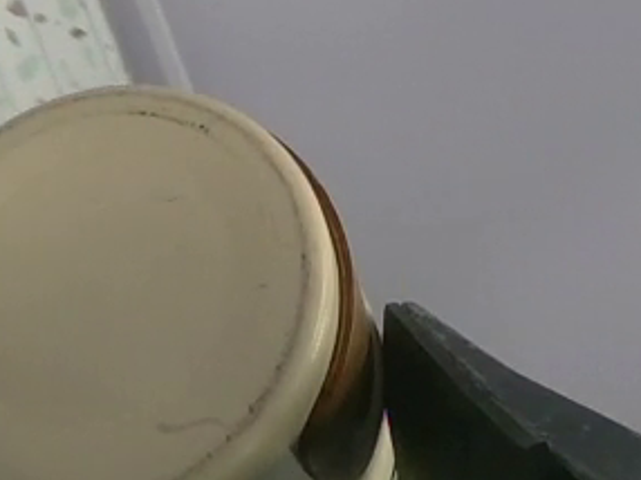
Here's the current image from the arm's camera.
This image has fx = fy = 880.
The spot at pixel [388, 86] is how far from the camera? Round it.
Around 66cm

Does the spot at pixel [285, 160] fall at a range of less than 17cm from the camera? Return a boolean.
True

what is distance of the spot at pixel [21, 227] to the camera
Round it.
Around 12cm

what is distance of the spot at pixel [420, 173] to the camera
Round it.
Around 69cm

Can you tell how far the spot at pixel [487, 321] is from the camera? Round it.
Around 75cm

